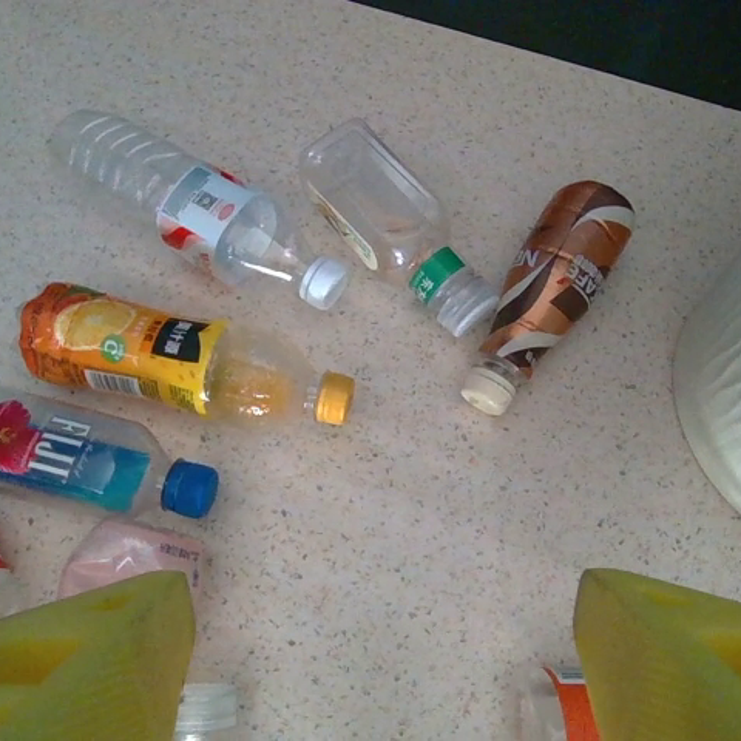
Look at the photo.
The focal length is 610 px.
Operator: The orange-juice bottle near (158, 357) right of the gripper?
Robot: No.
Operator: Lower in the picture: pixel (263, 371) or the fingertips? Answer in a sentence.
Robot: The fingertips are lower in the picture.
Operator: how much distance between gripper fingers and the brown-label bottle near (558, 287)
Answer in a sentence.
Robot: Measured from the fingertips, the brown-label bottle near (558, 287) is 318 mm away.
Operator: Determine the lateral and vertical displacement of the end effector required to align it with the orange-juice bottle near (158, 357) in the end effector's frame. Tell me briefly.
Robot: You'd move 127 mm left and 72 mm down.
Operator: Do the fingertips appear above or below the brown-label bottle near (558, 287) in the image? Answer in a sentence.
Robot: The fingertips appear below the brown-label bottle near (558, 287) in the image.
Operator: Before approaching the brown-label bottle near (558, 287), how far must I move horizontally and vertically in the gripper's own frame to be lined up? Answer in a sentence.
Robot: It's 112 mm right and 45 mm down in the gripper's frame.
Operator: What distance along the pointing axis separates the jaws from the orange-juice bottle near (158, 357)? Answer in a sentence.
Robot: Along where the gripper points, the separation between its tips and the orange-juice bottle near (158, 357) is 249 mm.
